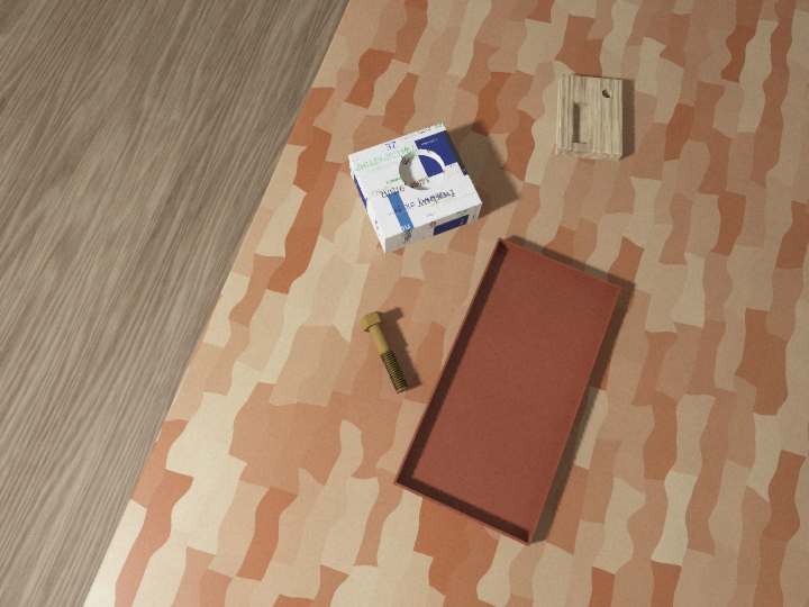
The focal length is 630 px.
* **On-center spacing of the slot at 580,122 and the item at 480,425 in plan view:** 216 mm
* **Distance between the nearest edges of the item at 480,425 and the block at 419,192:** 24 mm
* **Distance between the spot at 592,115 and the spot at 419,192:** 161 mm
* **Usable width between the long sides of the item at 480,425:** 92 mm
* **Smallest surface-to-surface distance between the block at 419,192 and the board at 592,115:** 81 mm
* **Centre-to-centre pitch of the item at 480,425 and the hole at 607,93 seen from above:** 250 mm
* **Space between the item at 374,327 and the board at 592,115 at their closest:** 191 mm
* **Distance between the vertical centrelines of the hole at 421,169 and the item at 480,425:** 165 mm
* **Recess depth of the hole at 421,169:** 8 mm
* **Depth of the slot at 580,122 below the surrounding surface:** 6 mm
